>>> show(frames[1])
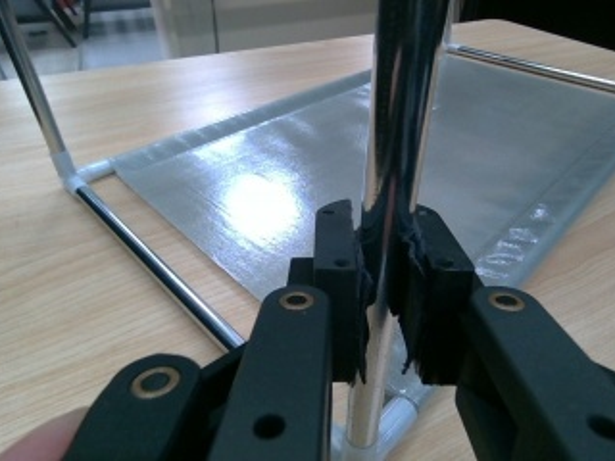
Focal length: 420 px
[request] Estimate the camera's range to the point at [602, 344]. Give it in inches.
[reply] 7
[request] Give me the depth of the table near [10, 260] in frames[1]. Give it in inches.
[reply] 9
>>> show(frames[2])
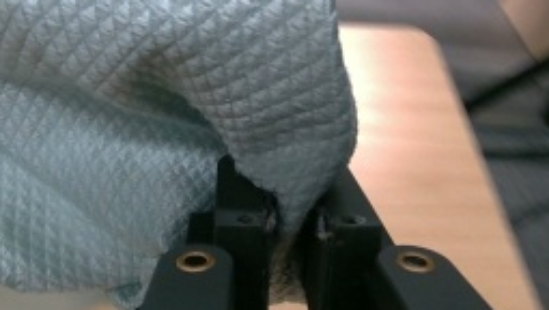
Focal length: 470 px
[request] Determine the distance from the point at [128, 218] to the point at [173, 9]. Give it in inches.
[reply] 2
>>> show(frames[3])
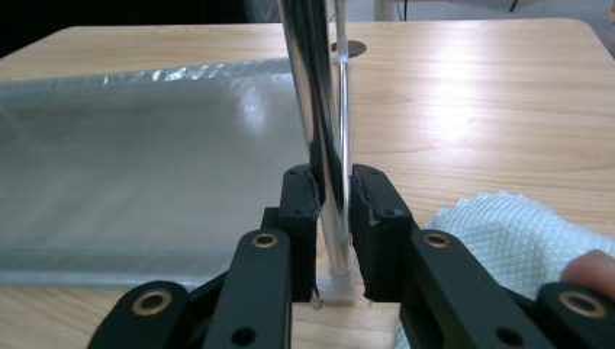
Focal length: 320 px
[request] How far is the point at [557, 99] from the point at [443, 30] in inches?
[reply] 6
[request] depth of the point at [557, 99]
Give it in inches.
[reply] 10
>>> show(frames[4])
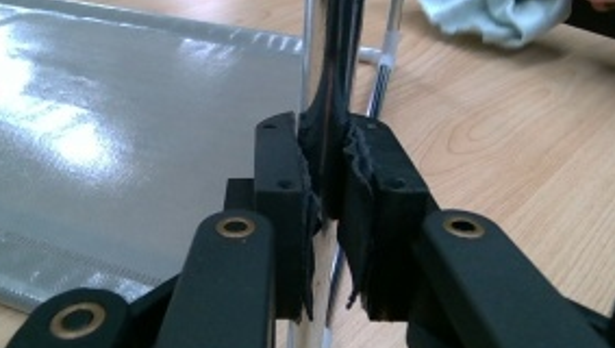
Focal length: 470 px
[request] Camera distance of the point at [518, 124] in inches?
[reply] 12
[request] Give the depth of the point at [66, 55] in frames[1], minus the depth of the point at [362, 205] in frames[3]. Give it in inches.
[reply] 106
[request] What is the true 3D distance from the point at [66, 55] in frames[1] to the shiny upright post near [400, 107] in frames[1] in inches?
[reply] 131
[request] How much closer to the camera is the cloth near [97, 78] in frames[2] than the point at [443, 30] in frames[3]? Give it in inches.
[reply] 11
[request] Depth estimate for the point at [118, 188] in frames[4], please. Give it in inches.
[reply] 9
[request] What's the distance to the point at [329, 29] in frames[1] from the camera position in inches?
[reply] 67
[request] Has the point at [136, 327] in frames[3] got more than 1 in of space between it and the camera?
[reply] yep
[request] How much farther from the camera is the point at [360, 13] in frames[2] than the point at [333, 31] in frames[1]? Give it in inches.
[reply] 13
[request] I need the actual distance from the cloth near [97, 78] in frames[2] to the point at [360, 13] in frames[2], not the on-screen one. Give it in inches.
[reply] 83
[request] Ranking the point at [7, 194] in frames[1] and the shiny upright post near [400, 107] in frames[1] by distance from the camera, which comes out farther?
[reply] point at [7, 194] in frames[1]
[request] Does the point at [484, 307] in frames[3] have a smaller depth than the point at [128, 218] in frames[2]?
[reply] yep
